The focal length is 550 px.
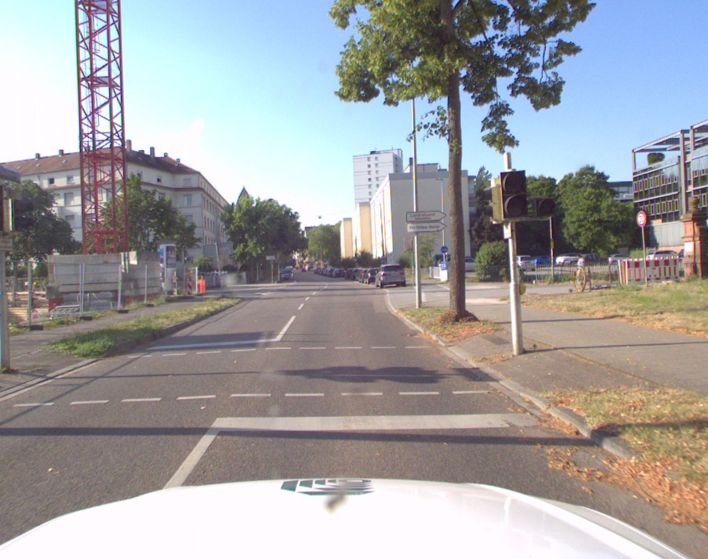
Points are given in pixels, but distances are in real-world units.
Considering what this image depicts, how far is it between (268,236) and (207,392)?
61.8 m

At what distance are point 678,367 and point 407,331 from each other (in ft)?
22.5

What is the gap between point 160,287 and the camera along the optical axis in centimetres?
3421

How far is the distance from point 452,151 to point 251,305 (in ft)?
48.8

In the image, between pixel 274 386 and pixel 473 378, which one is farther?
pixel 473 378

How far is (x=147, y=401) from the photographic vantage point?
6706 mm

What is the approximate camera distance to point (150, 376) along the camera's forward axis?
27.6 feet

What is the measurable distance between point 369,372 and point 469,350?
8.44ft

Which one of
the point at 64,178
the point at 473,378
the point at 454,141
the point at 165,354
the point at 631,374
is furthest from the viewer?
the point at 64,178

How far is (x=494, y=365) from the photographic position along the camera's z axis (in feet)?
27.9

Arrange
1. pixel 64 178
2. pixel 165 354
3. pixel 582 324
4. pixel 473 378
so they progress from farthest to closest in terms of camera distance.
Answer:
pixel 64 178 > pixel 582 324 > pixel 165 354 > pixel 473 378

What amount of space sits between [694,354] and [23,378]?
1003 centimetres

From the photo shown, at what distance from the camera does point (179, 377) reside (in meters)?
8.21

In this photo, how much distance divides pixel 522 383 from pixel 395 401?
189 cm

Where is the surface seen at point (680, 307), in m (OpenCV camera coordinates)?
(7.33, 0.62, 13.00)

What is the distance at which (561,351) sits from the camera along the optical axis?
8454 millimetres

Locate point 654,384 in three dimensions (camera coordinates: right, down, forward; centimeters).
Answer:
(332, 115, 639)

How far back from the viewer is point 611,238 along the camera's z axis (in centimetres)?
8017

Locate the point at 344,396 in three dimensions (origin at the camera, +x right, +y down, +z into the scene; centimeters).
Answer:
(-14, 137, 658)

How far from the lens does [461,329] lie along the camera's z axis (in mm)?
11984

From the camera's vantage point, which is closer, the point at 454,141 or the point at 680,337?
the point at 680,337

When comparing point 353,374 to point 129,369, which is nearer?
point 353,374

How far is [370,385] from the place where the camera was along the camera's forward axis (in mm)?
7349
